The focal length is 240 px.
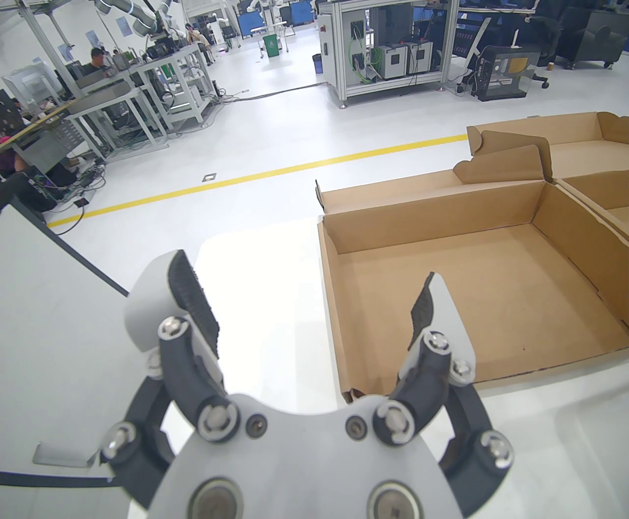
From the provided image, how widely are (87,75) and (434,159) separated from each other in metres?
4.344

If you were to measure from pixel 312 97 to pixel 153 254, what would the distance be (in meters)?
2.822

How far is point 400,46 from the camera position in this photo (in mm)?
2295

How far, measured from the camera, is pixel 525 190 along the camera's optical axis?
11.88 inches

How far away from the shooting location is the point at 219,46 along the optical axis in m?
5.461

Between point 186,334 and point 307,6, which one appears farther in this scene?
point 307,6

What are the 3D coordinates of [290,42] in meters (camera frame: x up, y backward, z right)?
(5.277, -5.360, -0.397)

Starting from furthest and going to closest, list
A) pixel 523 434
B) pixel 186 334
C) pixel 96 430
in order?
pixel 96 430, pixel 523 434, pixel 186 334

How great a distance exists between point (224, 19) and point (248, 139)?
5318 mm

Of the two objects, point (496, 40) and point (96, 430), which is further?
point (496, 40)

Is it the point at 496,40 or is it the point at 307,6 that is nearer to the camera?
the point at 496,40

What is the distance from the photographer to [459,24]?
220.3 centimetres

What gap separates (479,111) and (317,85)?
7.407ft

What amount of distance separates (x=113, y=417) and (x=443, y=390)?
25.09 inches

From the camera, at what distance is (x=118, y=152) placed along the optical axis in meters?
3.112

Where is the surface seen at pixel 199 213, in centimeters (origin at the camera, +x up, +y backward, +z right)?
(37.7, -180.0, -82.9)

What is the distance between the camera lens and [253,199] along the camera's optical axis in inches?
70.03

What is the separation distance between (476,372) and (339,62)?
3.037 metres

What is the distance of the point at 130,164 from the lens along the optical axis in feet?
9.097

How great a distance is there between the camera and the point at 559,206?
280 millimetres

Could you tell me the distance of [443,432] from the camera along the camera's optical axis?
0.662ft

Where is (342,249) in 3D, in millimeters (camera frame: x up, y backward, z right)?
(19, -353, 54)

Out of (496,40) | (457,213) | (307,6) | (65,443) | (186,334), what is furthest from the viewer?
(307,6)
